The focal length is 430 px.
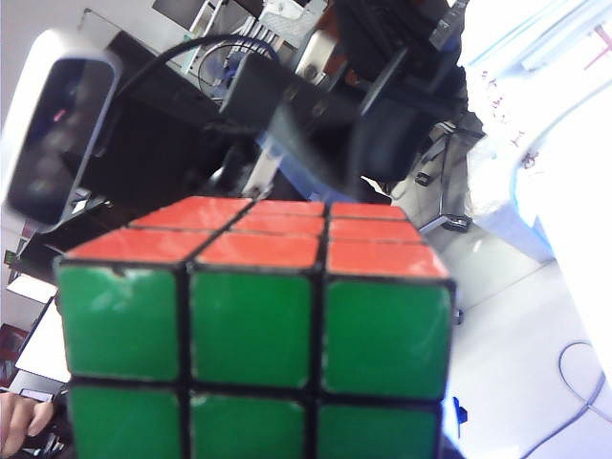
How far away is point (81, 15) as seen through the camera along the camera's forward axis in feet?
9.703

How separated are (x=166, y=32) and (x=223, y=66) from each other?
716mm

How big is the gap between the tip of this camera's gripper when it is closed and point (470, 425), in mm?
1363

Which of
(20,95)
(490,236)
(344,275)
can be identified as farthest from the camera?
(490,236)

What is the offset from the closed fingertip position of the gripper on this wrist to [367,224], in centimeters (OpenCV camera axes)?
(2.3, -3.8, 1.0)

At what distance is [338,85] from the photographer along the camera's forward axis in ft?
6.111

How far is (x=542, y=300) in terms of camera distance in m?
1.246

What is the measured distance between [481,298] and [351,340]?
1.506m

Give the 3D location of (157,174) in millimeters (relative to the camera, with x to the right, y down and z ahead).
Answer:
(-73, -25, 207)

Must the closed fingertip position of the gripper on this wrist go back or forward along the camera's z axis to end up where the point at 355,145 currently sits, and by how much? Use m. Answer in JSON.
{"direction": "forward", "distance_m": 0.092}

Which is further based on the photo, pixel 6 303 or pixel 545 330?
pixel 6 303

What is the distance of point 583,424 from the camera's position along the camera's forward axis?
1.004 metres

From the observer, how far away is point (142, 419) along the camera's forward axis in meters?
0.071

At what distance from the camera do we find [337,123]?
7.36 inches

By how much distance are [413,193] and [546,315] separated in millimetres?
951

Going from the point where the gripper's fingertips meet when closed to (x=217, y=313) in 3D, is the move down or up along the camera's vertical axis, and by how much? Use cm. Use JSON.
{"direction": "up", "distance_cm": 2.4}

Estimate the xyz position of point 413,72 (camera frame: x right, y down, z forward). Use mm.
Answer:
(330, -504, 1411)

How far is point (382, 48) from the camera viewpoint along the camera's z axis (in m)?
1.500

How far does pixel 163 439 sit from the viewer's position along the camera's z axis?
7.2 cm

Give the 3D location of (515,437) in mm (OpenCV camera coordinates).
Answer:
(529, 542, 1129)

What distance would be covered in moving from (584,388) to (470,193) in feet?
1.844

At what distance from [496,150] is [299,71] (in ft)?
3.877

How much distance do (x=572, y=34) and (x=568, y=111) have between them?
0.283ft

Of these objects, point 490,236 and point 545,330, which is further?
point 490,236

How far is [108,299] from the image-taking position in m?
0.067

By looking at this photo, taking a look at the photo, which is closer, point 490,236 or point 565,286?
point 565,286

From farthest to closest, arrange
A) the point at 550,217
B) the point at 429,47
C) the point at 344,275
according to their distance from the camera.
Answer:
the point at 429,47 > the point at 550,217 > the point at 344,275
